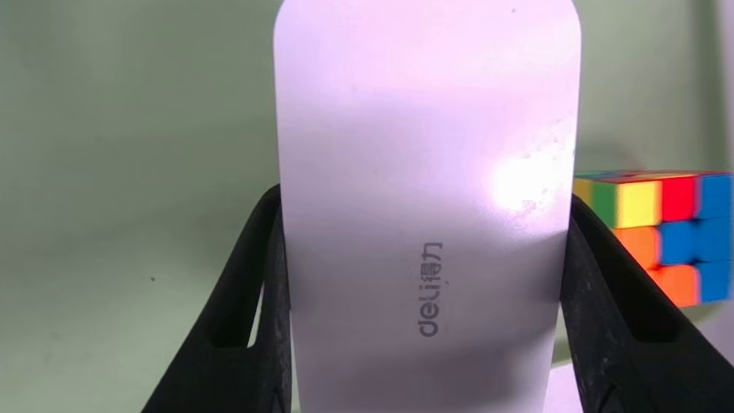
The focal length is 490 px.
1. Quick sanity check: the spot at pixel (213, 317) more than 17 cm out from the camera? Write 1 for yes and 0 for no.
0
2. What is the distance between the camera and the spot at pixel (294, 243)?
About 11.6 cm.
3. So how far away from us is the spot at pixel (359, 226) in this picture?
About 11.4 cm.
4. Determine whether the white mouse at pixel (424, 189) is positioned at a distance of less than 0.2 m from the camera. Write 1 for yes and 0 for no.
1
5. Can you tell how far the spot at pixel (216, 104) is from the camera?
About 21.5 cm.
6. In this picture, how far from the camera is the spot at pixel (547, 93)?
About 10.6 cm.
